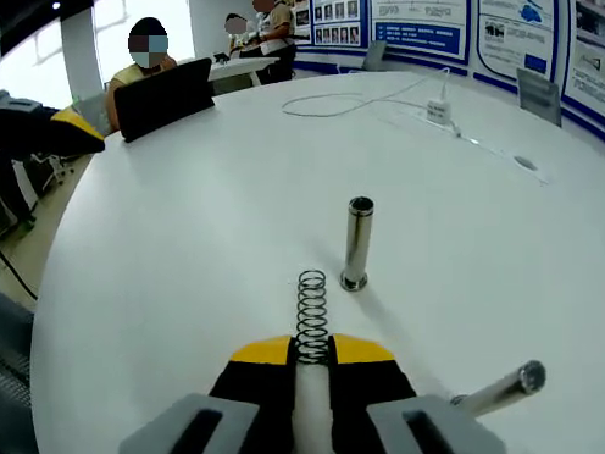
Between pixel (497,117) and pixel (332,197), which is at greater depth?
Pixel (497,117).
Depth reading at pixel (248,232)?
It's 19.4cm away.
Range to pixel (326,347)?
Around 12.2cm.
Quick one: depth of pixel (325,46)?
Depth: 289.2cm.
